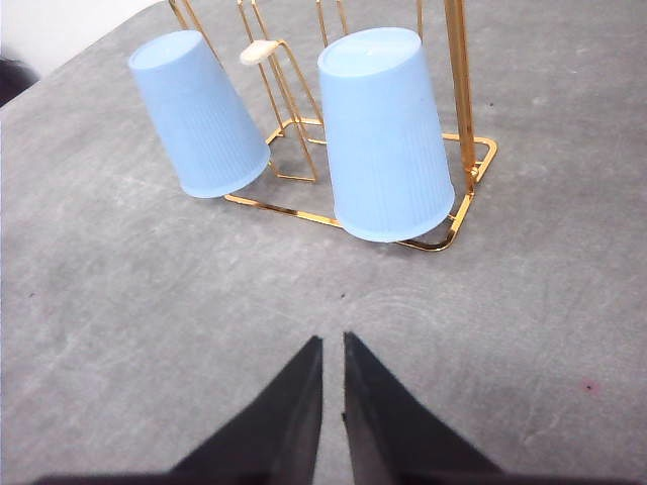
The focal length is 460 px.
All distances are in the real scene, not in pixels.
distance the point at x=306, y=455 to the point at x=437, y=87:
447 mm
distance camera to the point at x=437, y=87:
473 mm
measured depth of the point at x=541, y=411:
244 mm
